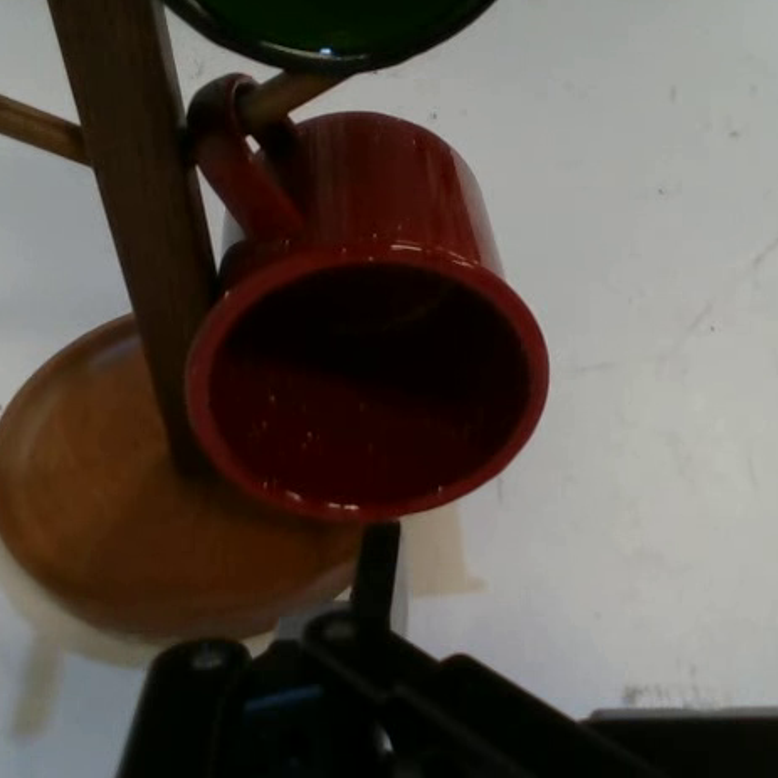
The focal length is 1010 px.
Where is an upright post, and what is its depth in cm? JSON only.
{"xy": [130, 189], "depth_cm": 26.6}
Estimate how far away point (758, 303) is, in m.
0.437
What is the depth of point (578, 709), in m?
0.311
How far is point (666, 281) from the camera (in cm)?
44.8
